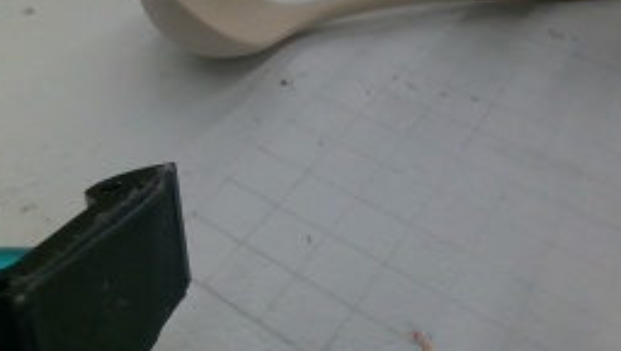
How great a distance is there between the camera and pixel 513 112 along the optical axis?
0.23 metres

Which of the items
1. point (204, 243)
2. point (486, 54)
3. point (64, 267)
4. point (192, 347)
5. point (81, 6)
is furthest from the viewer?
point (81, 6)

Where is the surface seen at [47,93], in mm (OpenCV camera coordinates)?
(-117, -37, 251)

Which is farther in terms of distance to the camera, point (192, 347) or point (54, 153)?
point (54, 153)

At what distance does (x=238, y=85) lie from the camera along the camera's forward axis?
248mm

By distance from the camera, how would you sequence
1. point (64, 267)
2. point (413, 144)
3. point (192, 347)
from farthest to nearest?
1. point (413, 144)
2. point (192, 347)
3. point (64, 267)

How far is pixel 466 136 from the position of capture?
21.8cm

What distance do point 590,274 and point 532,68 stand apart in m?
0.12

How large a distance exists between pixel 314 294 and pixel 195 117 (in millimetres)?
103

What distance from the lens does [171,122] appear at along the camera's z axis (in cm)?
23.3

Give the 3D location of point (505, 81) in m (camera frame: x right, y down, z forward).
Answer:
(0.095, -0.046, 0.243)

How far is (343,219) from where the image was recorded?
0.19 m

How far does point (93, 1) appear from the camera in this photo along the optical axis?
309 mm

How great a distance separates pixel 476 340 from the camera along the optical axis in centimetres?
15.6

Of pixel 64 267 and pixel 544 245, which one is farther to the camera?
pixel 544 245

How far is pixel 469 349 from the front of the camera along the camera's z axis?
154 mm

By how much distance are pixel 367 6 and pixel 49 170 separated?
169mm

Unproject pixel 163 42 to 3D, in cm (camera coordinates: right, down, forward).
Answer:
(-7.4, -6.8, 27.6)

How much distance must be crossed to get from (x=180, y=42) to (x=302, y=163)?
3.11 inches

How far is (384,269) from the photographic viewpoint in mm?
175

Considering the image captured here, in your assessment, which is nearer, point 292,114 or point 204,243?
point 204,243

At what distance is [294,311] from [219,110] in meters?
0.10
